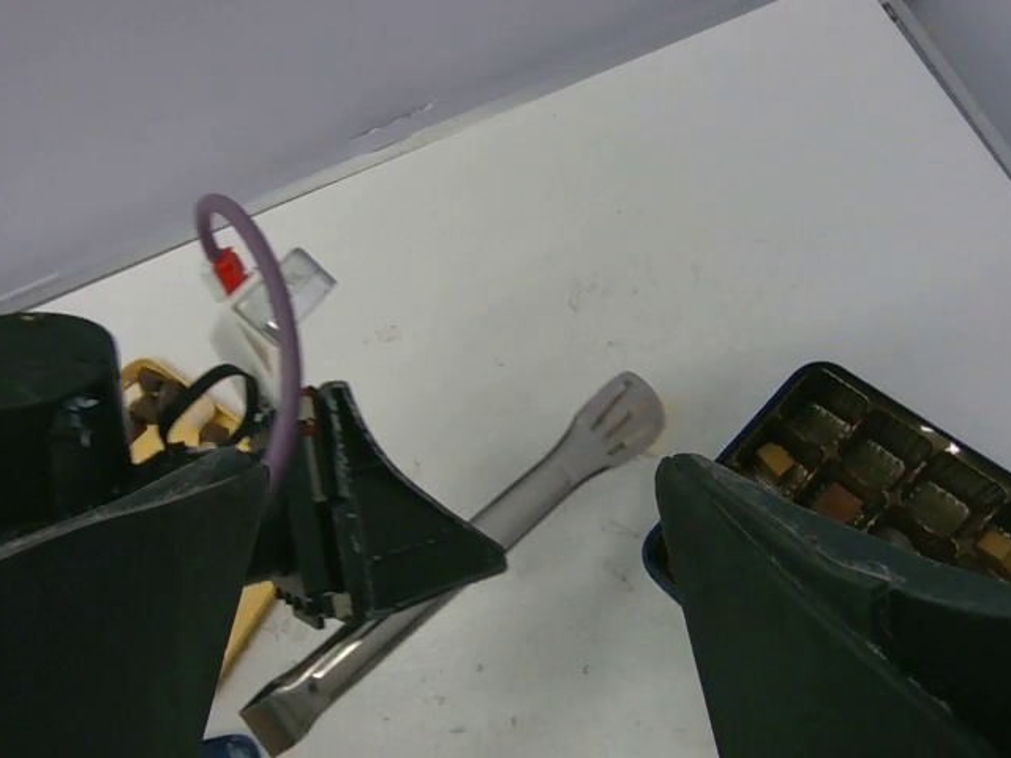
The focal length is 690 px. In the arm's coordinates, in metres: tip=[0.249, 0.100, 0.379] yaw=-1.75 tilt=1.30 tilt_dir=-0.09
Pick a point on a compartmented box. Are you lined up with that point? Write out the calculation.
Compartmented box: at (836, 446)
Going straight down, the gripper lands at: (645, 609)
Offset right in the picture: about 0.134 m
Offset up in the picture: about 0.090 m
Picture right, in the arm's axes = (cos(yaw), sin(yaw)) = (cos(-1.75), sin(-1.75)) = (-0.178, -0.984)
Picture up, in the arm's axes = (-sin(yaw), cos(yaw)) = (0.984, -0.178)
Move = offset right * picture right + offset up * picture up = 0.134 * (-0.178, -0.984) + 0.090 * (0.984, -0.178) = (0.065, -0.148) m
Target = tip + move = (0.249, 0.100) + (0.065, -0.148) = (0.314, -0.048) m
Distance to move = sqrt(0.065^2 + (-0.148)^2) = 0.162 m
Lined up (within 0.02 m)? 0.162 >= 0.02, so no
